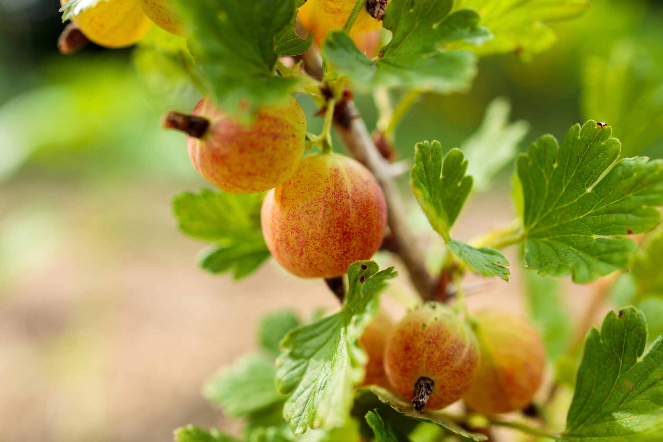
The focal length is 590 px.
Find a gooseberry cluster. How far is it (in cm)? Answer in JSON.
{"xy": [456, 358], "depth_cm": 10.1}
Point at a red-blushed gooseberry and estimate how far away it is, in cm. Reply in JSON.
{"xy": [325, 217], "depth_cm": 9.3}
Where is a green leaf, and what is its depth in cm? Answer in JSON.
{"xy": [329, 355], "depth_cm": 9.7}
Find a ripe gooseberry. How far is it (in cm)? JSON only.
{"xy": [242, 144], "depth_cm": 8.2}
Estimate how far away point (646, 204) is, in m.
0.091
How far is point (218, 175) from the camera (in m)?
0.085
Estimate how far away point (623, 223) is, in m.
0.093
